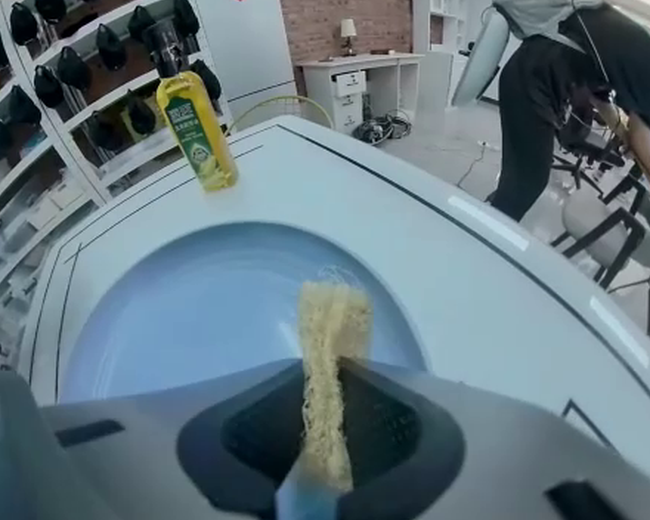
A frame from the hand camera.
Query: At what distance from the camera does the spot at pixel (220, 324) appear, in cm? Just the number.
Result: 15.2
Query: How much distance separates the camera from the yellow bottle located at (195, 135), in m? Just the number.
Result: 0.209
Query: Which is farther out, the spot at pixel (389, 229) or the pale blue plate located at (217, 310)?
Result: spot at pixel (389, 229)
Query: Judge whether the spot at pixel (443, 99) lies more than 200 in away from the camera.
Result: no
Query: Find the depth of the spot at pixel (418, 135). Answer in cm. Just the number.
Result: 193.3
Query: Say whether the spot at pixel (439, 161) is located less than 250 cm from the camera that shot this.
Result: yes
